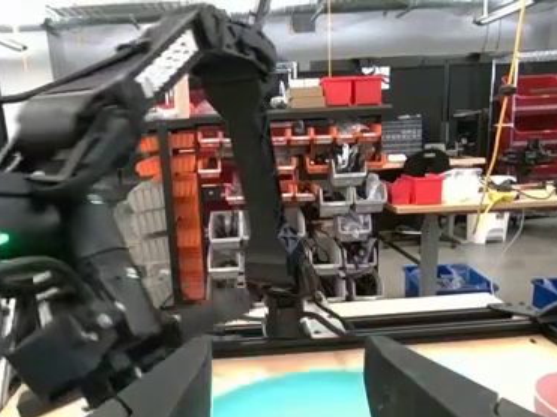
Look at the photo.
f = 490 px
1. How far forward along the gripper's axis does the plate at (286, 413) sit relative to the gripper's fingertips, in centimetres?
34
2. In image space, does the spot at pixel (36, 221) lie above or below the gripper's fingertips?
above
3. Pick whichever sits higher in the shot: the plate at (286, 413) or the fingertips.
the fingertips
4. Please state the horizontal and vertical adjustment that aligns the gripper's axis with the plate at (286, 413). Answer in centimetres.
right by 4, then down by 27
